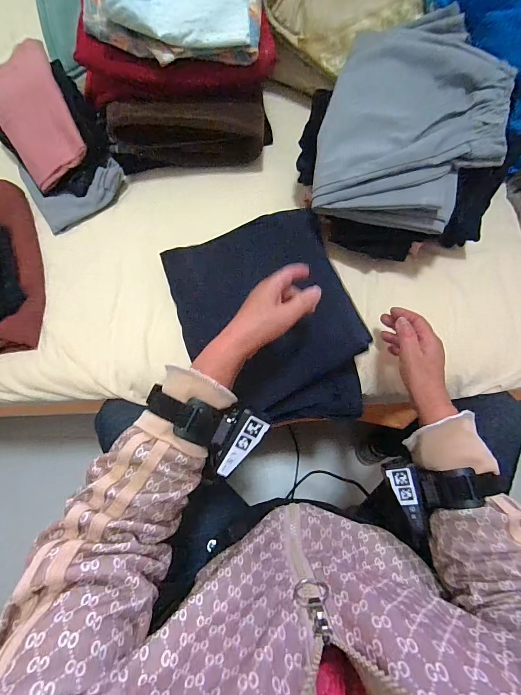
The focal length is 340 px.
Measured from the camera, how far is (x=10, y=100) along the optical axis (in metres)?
0.524

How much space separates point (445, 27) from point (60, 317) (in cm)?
66.2

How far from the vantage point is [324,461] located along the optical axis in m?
0.867

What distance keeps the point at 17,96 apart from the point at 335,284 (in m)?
0.565

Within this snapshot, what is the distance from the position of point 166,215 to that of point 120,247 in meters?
0.094

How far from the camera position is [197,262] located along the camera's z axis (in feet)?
1.663

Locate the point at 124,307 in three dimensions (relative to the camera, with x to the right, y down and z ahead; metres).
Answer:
(-0.205, -0.060, 0.511)

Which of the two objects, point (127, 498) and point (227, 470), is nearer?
point (127, 498)

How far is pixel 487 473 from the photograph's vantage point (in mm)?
332

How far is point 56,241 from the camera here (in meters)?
0.555

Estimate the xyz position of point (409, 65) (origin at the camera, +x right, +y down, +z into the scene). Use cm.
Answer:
(19.8, -37.6, 45.1)

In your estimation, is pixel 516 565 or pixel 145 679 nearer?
pixel 145 679

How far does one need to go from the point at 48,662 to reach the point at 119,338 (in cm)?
37.9

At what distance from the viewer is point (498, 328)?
49.8 cm

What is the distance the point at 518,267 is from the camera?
51.1 cm

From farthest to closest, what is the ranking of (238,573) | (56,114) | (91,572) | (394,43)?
(56,114) → (394,43) → (238,573) → (91,572)

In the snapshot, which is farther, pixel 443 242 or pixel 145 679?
pixel 443 242

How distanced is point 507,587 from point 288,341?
0.339 m

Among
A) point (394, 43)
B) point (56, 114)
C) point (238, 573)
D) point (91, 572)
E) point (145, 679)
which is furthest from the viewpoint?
point (56, 114)

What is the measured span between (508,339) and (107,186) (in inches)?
26.27

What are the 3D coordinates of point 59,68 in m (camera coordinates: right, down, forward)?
(-0.338, -0.469, 0.569)

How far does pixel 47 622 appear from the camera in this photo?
19.7 centimetres

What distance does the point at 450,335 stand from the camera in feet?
1.672
